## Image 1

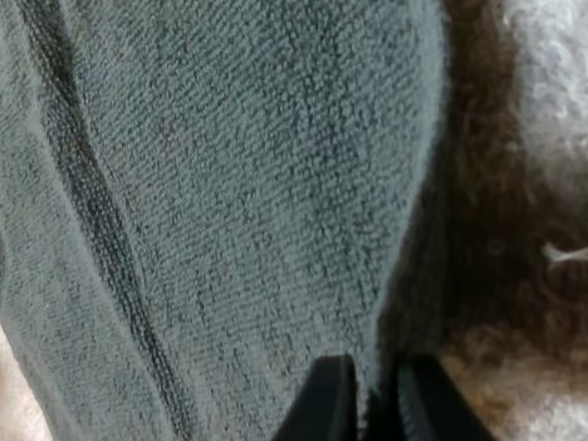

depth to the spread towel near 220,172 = 16.3 centimetres
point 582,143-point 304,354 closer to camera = point 582,143
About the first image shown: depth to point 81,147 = 20.4 centimetres
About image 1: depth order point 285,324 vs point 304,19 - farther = point 285,324
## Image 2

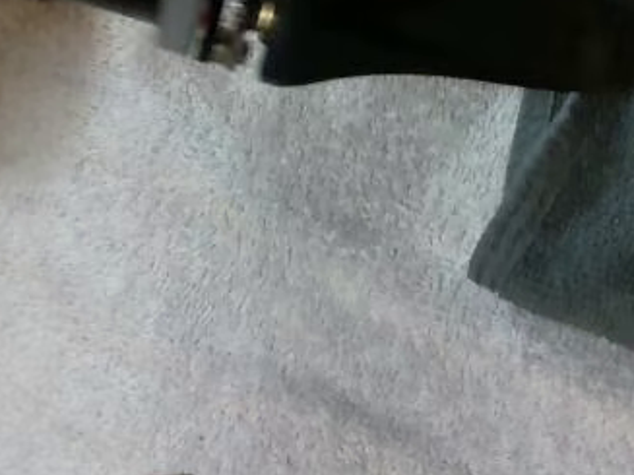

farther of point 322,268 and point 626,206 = point 322,268
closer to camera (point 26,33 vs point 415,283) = point 415,283
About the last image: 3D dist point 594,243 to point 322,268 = 9.1 centimetres
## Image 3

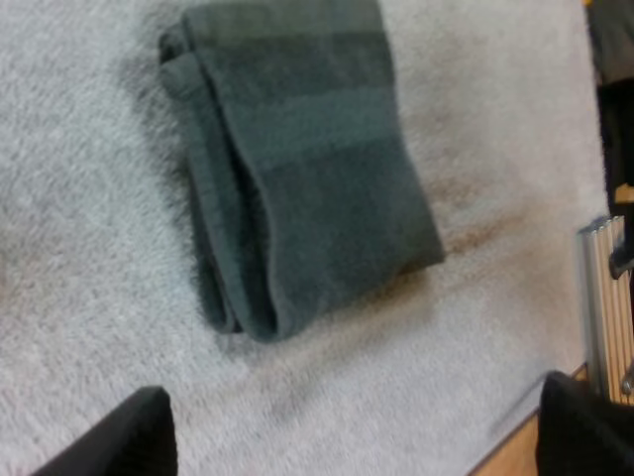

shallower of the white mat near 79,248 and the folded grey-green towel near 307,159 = the white mat
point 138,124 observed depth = 22.9 centimetres
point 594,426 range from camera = 7.9 centimetres
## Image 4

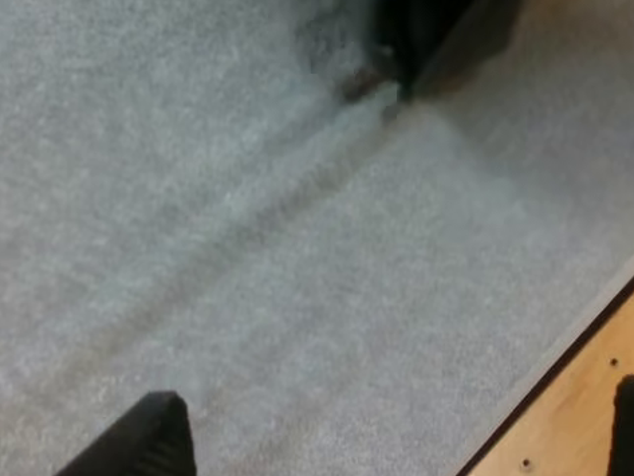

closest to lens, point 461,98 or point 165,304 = point 165,304
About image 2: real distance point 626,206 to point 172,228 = 15.9 centimetres
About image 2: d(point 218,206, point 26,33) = 10.9 centimetres
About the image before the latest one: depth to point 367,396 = 32.4 centimetres
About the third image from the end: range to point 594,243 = 29.1 centimetres
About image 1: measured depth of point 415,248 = 12.4 centimetres
